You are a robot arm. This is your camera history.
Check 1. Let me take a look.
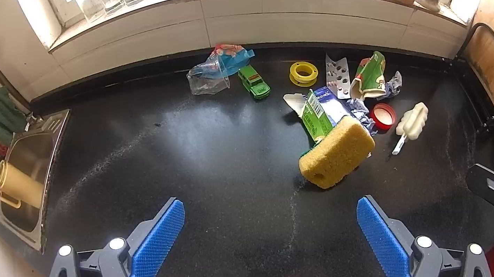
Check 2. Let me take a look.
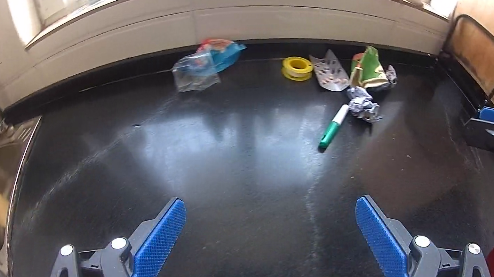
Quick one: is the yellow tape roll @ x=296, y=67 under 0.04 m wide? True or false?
false

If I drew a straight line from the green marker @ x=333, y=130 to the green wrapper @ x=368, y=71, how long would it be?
about 0.160 m

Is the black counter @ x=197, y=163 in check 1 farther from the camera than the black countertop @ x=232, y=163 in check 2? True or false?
true

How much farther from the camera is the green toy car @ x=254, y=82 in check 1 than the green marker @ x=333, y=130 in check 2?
0.088 m

